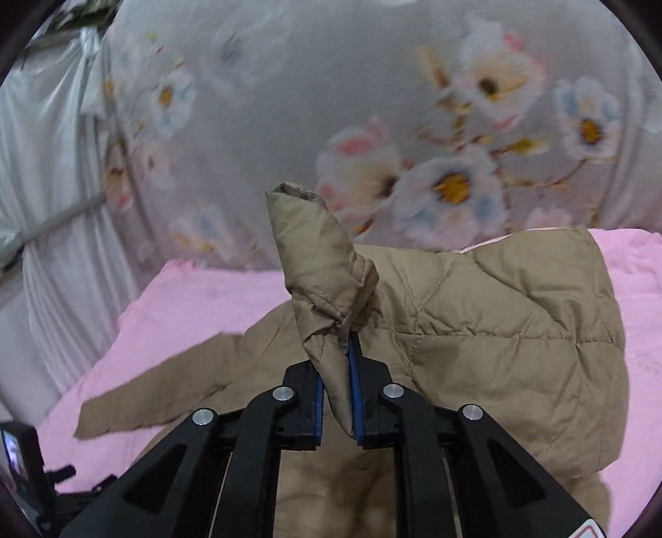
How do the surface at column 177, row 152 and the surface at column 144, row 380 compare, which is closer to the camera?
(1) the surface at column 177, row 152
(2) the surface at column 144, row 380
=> 2
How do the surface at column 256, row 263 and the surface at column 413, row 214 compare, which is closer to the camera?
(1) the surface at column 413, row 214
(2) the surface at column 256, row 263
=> 1
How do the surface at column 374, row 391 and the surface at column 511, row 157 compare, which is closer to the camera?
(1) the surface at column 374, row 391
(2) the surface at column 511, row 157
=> 1
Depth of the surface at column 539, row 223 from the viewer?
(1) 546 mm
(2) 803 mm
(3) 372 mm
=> 3
